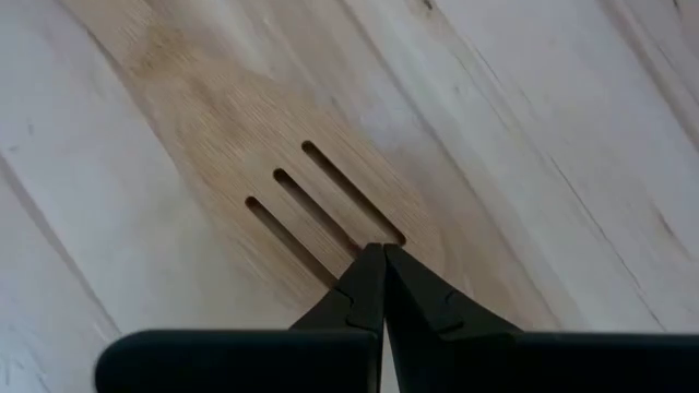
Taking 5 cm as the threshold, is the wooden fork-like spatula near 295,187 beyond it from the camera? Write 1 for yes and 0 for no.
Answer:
1
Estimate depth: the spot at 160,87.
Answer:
11.3 cm
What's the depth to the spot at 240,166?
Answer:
11.4 cm
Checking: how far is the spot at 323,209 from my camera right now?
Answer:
11.6 cm
